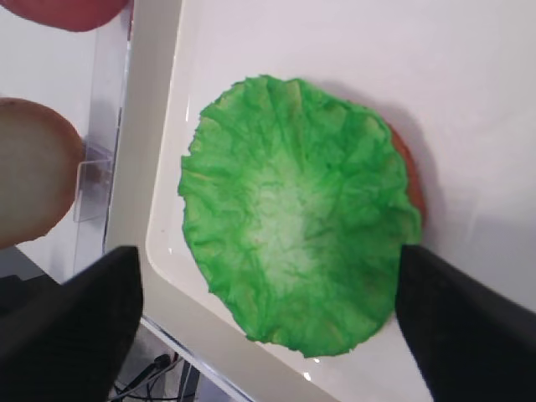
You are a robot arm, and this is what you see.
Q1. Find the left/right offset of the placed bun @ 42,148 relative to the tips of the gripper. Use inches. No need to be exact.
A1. left 6

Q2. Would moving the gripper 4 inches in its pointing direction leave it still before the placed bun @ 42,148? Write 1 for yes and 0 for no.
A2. 1

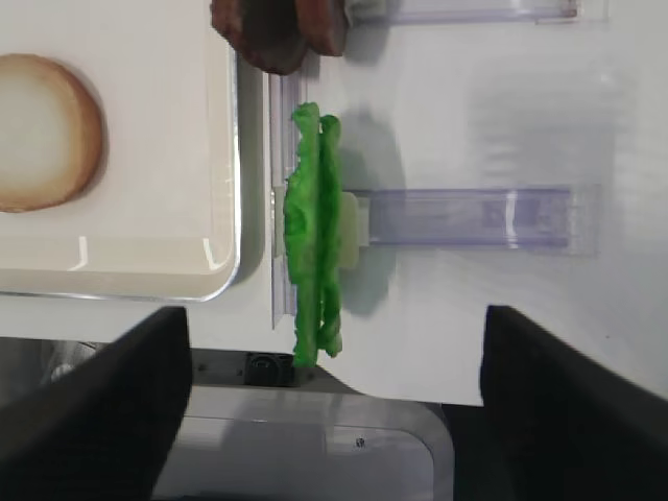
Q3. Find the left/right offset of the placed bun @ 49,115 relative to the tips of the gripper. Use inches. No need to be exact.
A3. left 7

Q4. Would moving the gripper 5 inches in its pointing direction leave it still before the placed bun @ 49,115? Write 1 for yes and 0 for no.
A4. 1

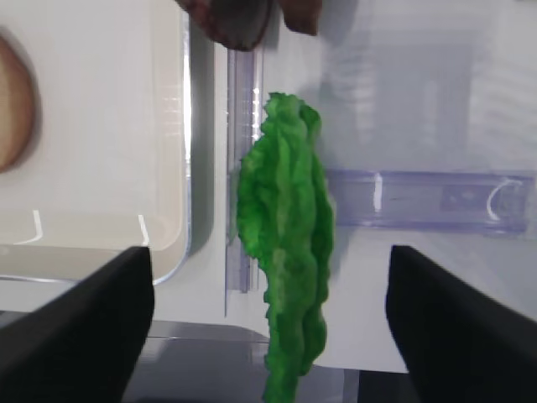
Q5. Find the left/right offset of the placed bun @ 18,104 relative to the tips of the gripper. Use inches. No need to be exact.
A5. left 5

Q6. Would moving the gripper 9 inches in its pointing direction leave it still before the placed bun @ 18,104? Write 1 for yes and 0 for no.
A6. 0

